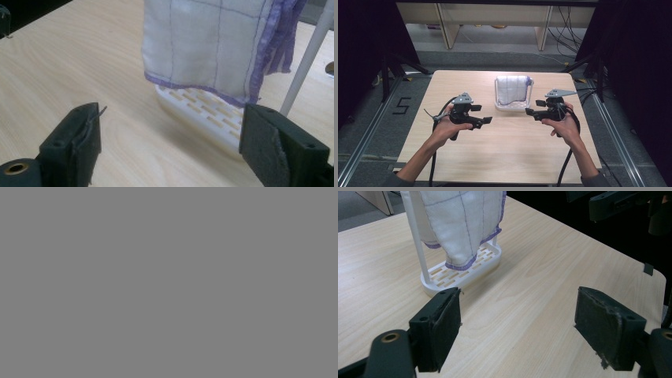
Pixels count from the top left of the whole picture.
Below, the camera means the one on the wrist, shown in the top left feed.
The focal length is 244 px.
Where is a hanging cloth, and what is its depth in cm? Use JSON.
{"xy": [208, 30], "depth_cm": 18.9}
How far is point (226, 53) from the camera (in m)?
0.190
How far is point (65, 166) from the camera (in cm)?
6.6
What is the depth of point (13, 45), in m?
0.485
